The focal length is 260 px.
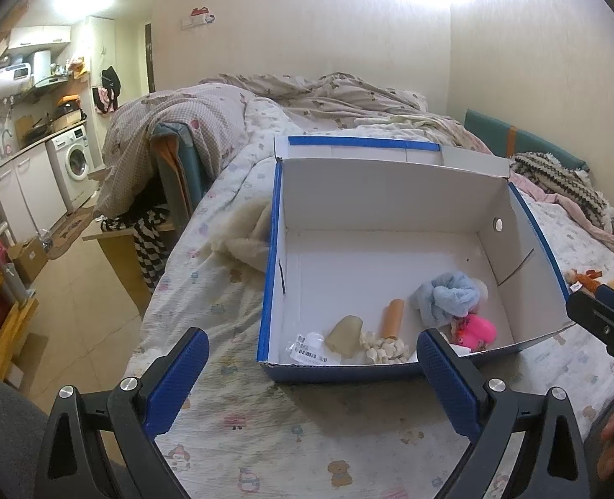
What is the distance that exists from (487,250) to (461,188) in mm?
125

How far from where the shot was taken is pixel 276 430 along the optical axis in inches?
7.93

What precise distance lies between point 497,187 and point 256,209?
14.51 inches

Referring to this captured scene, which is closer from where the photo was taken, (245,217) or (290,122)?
(245,217)

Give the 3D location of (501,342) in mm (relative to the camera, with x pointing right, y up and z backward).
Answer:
(267, -127, -263)

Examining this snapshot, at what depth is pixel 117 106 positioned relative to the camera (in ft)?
7.198

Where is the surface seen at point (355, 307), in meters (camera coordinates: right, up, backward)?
(0.059, -0.071, -0.307)

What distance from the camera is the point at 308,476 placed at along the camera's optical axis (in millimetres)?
163

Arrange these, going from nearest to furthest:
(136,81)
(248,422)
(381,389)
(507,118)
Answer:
(248,422) → (381,389) → (507,118) → (136,81)

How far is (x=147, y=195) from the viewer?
625mm

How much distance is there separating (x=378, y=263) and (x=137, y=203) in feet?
2.199

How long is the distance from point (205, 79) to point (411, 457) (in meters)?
1.829

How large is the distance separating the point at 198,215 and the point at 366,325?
1.172 ft

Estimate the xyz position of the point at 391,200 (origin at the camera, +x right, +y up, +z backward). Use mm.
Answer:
(114, 68, -335)

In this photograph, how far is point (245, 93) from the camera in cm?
105.3

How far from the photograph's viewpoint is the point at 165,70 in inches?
47.83

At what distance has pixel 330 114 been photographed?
4.204 ft

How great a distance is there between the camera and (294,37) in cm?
121.8

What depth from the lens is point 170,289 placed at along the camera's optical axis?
0.333 m

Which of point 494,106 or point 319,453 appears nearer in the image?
point 319,453

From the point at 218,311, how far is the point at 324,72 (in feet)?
5.346

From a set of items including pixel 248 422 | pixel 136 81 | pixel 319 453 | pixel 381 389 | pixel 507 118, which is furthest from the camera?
pixel 136 81

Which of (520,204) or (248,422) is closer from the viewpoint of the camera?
(248,422)
